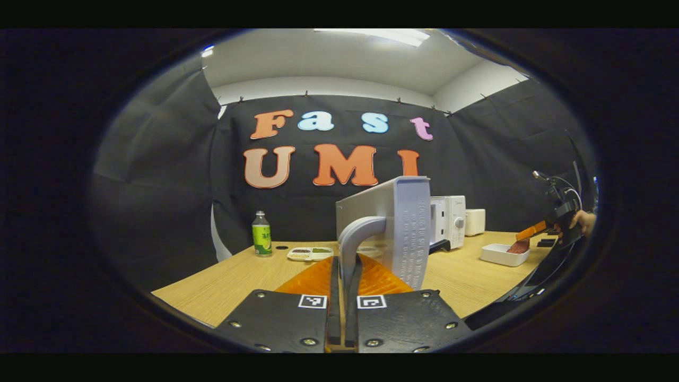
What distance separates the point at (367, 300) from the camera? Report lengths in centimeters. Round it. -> 7 cm
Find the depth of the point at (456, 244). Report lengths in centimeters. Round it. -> 48 cm
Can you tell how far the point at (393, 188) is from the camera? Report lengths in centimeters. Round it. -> 12 cm
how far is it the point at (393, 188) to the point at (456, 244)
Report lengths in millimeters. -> 561 mm
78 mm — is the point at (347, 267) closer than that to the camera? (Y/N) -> N
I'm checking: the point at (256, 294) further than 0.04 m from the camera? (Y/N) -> Y
